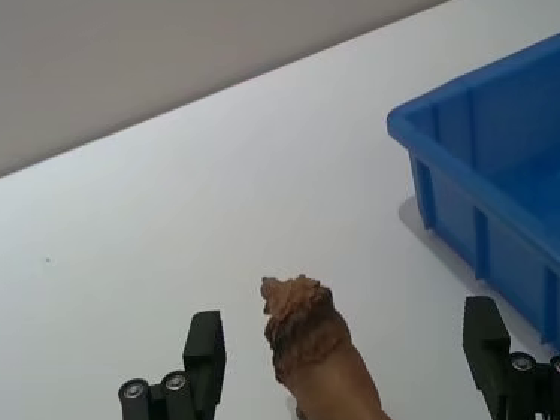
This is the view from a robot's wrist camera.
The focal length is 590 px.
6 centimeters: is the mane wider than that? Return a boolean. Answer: false
